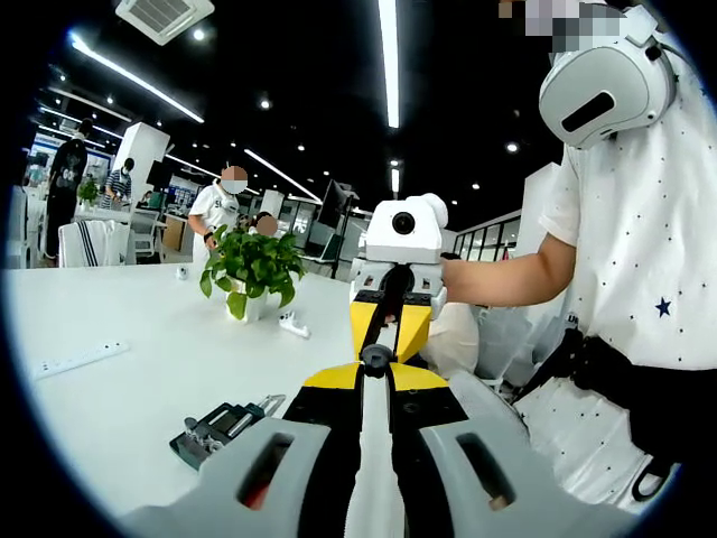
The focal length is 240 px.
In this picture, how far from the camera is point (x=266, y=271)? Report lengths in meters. 0.640 m
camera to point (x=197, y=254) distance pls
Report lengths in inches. 51.0 in
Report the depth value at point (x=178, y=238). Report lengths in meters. 3.421 m
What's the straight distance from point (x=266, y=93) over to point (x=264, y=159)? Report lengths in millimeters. 2498 mm
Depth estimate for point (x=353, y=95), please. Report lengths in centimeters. 240.8 cm
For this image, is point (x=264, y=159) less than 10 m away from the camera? Yep
